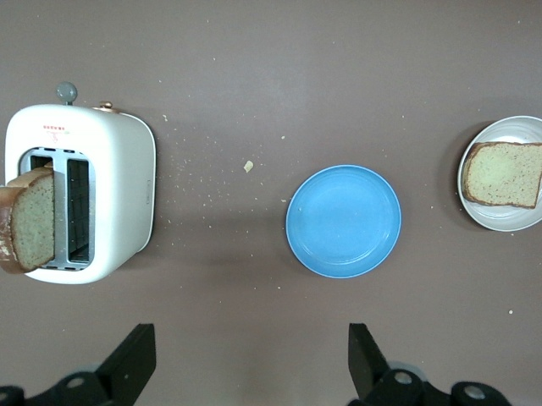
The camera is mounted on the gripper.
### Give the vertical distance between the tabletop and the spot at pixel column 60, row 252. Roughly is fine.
Around 0.16 m.

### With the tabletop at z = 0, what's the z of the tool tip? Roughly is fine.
Around 0.41 m.

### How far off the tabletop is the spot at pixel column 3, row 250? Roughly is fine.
Around 0.24 m.

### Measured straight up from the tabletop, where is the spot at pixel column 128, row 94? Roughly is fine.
Around 0.00 m.

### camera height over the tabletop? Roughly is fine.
Around 0.56 m.

